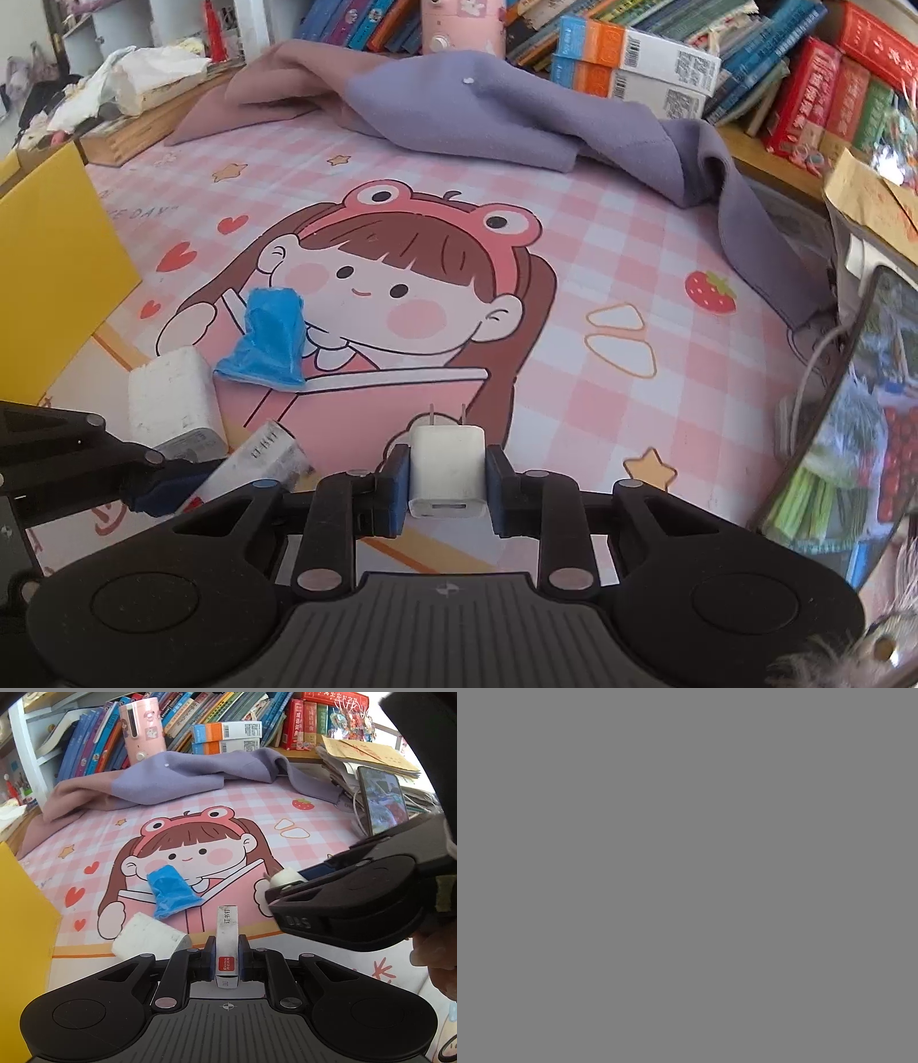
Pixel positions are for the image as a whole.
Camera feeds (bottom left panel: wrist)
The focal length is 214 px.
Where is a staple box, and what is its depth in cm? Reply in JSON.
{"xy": [226, 943], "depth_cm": 13.1}
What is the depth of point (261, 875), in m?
0.22
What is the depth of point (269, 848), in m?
0.25
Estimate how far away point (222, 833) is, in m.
0.27
